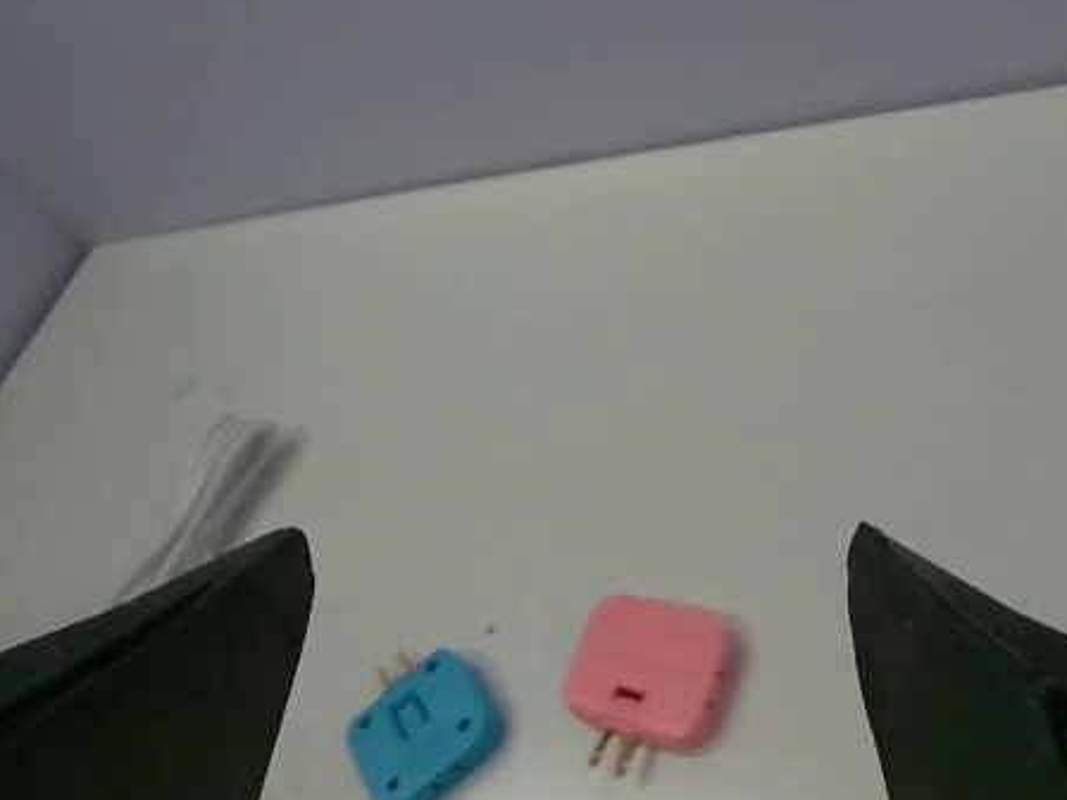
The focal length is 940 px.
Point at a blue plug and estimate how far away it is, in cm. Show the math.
Location: (422, 739)
Edge pixels: (364, 781), (482, 687)
Span in pixels = √((482 − 364)² + (781 − 687)²) = 151 px
Real span ≈ 6.5 cm
Distance from the camera = focal length × real span / span in pixels = 940 × 6.5 / 151 = 40.5 cm
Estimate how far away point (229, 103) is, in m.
0.65
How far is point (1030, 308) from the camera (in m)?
0.42
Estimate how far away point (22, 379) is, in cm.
77.6
